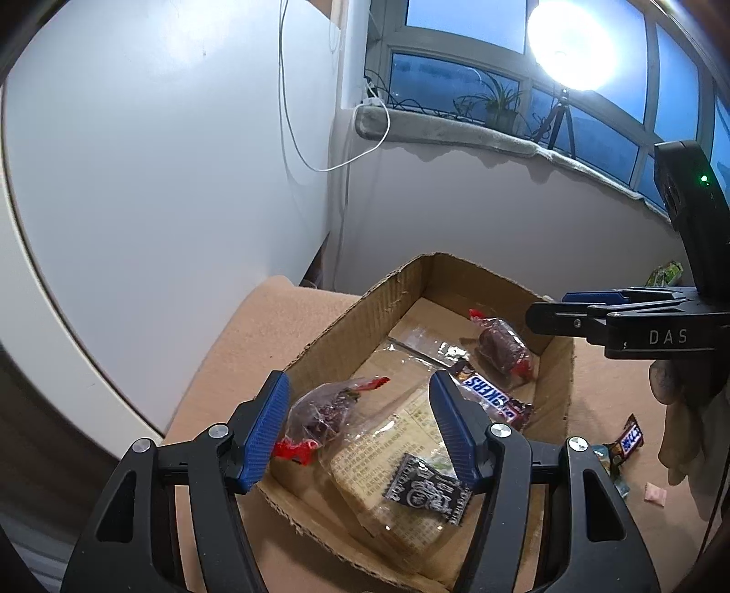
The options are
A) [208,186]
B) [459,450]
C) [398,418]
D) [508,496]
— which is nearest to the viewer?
[508,496]

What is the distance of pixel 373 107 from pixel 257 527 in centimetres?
69.9

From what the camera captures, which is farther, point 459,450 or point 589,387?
point 589,387

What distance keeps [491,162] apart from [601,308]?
56.9 centimetres

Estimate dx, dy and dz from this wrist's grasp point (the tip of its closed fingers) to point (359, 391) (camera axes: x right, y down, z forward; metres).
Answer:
(0.000, 0.020, 0.044)

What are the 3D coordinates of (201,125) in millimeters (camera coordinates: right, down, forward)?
(-127, -144, 166)

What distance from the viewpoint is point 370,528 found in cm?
11.7

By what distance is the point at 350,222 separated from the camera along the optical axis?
699 mm

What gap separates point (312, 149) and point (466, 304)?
14.76 inches

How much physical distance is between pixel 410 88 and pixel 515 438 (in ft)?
4.62

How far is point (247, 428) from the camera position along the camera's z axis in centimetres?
7.6

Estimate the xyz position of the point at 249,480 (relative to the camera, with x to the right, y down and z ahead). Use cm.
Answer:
(-3.0, 4.8, 6.2)

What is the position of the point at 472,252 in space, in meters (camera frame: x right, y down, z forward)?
(0.292, -0.136, 0.682)

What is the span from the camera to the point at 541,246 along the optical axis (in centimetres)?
62.5

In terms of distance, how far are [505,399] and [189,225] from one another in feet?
0.96

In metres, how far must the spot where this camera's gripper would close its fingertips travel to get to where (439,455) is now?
0.07

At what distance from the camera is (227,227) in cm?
25.2

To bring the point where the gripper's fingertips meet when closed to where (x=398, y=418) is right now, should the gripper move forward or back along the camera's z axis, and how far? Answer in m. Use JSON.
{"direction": "forward", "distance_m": 0.031}

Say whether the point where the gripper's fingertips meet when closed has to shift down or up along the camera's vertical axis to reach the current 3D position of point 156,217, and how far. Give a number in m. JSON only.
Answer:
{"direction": "up", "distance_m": 0.096}

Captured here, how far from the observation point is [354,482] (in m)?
0.13

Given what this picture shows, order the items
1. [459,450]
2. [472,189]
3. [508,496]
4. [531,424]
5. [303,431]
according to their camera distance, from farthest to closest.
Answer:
[472,189]
[531,424]
[303,431]
[459,450]
[508,496]

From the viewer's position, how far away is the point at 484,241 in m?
0.66

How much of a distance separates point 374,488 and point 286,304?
22.7 centimetres

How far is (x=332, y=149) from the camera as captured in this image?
56.3cm

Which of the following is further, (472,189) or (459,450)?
(472,189)

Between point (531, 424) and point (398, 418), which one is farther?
point (531, 424)

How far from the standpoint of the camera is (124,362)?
13.9cm
